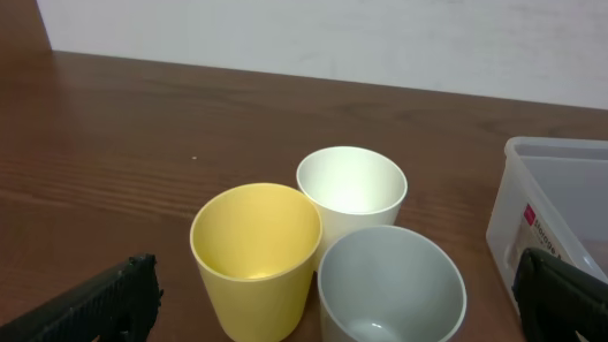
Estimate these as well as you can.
Getting the TCP in line with the grey cup @ (389, 281) takes 3.9 cm right and 11.5 cm down.
The pale white cup @ (351, 181) is located 20.8 cm from the end effector's fingertips.
The approach depth from the fingertips to the grey cup @ (389, 281) is about 10.3 cm.
Depth-wise, along the approach, the container @ (597, 196) lies in front of the fingers by 18.2 cm.
Aligning the TCP with the container @ (597, 196) requires a shift to the right.
